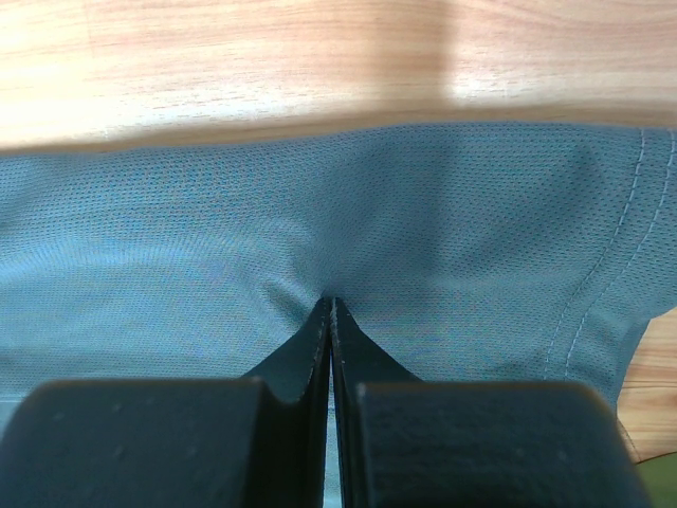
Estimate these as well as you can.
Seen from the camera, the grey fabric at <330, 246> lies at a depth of 14 centimeters.
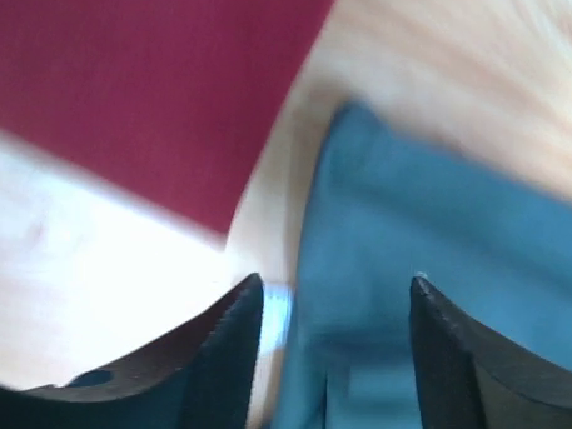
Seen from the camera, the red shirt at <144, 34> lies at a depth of 16 centimeters.
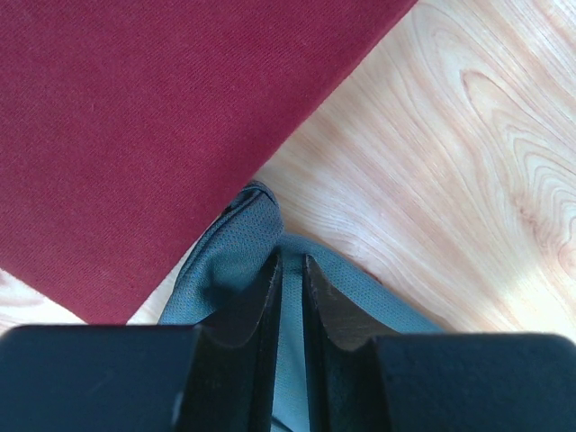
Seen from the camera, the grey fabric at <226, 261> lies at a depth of 14 centimeters.
